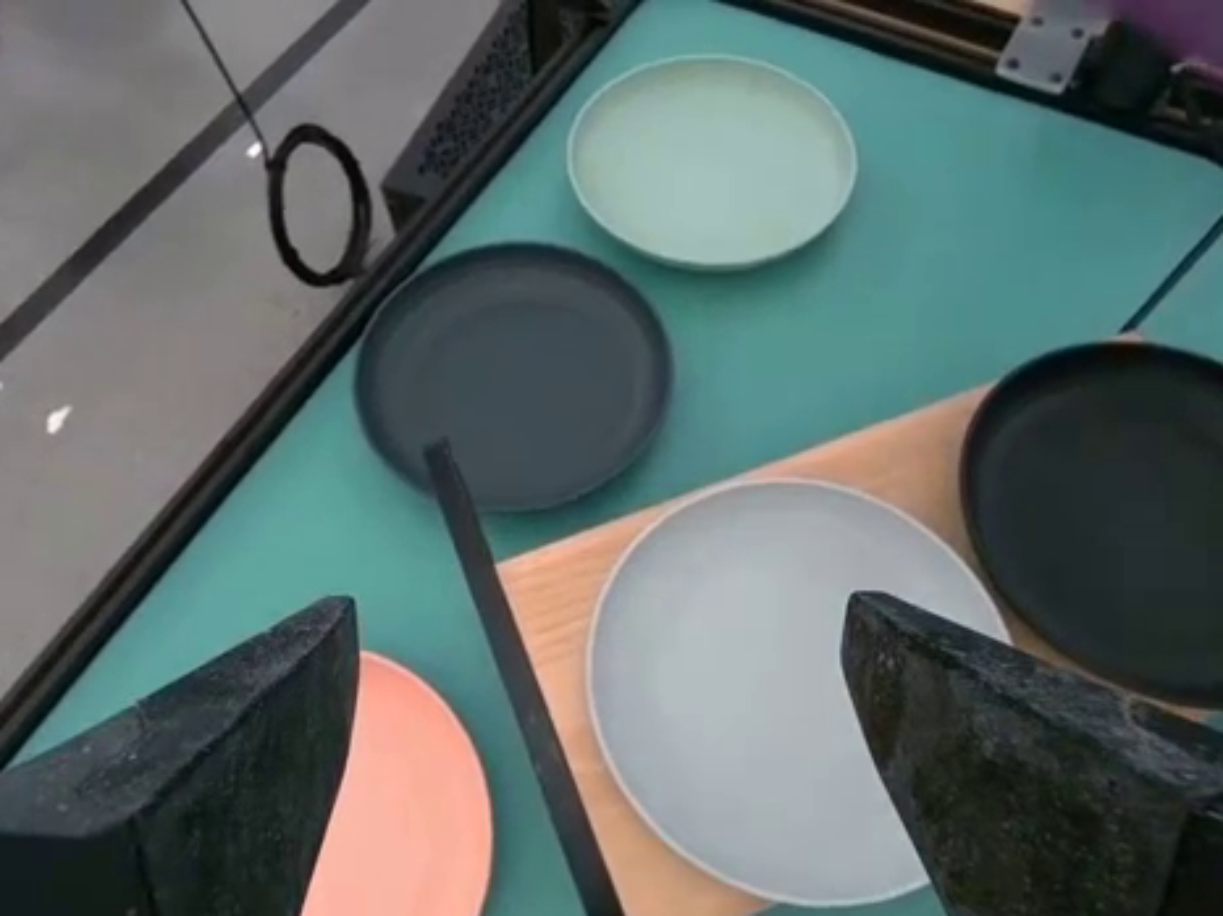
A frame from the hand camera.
What's the dark grey plate located at (515, 374)'s width? Round it. Answer: 20 cm
From the camera, how far is the pale green plate located at (712, 158)? Round it. Answer: 61 cm
Tell me the distance from the camera to the dark grey plate located at (515, 374). Round it. Answer: 54 cm
